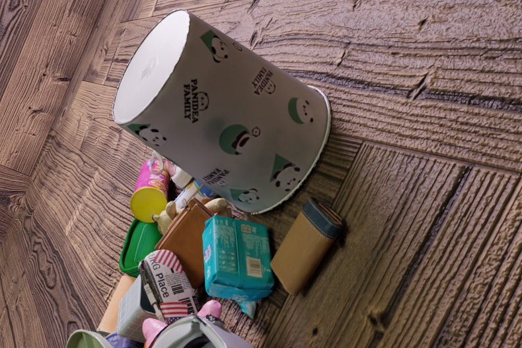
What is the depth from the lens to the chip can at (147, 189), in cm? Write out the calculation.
Edges: (163, 158), (142, 221)
Actual size across the line of sight ≈ 13.6 cm
Size in pixels = sqrt((163 - 142)^2 + (221 - 158)^2) = 66 px
Focal length ≈ 610 px
Distance from the camera = focal length * actual size / size in pixels = 610 * 13.6 / 66 = 125.7 cm
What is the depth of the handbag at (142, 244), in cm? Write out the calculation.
Edges: (153, 222), (125, 273)
Actual size across the line of sight ≈ 11.8 cm
Size in pixels = sqrt((153 - 125)^2 + (273 - 222)^2) = 58 px
Distance from the camera = focal length * actual size / size in pixels = 610 * 11.8 / 58 = 124.1 cm
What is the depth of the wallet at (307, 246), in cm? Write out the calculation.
Edges: (330, 208), (280, 283)
Actual size across the line of sight ≈ 12.0 cm
Size in pixels = sqrt((330 - 280)^2 + (283 - 208)^2) = 90 px
Distance from the camera = focal length * actual size / size in pixels = 610 * 12.0 / 90 = 81.3 cm
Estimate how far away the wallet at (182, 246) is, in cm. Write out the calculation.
Edges: (199, 201), (156, 249)
Actual size across the line of sight ≈ 10.9 cm
Size in pixels = sqrt((199 - 156)^2 + (249 - 201)^2) = 64 px
Distance from the camera = focal length * actual size / size in pixels = 610 * 10.9 / 64 = 103.9 cm
